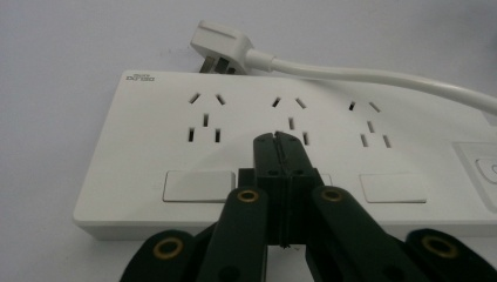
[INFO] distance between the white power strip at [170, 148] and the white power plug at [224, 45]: 2.8 inches
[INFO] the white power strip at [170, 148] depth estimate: 4.6 inches
